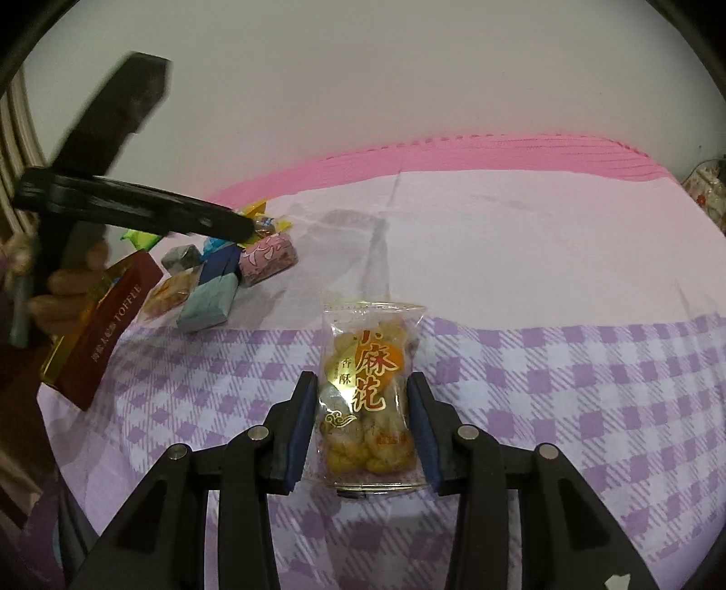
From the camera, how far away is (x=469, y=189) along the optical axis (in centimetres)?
25.6

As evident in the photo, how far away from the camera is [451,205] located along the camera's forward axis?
0.241m

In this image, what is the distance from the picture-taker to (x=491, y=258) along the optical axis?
17.9 cm

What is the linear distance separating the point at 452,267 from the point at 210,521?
0.697 feet

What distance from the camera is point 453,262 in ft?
0.608

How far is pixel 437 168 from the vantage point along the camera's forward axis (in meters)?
0.316

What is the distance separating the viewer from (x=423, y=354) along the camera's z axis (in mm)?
140

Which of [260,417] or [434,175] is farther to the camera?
[434,175]

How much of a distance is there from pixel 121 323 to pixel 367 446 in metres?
0.330

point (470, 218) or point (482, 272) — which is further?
point (470, 218)

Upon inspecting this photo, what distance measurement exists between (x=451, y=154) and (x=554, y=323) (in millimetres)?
308

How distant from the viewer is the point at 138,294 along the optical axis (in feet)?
0.903

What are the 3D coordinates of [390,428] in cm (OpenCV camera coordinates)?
(1.0, 4.4, 9.4)

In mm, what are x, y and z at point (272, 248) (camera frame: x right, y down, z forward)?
(-75, -48, 224)

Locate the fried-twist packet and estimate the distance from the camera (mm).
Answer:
[369,395], 101 mm

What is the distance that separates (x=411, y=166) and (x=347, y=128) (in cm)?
17.9

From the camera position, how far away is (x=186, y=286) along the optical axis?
23.8 cm

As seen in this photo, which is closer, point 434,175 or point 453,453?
point 453,453
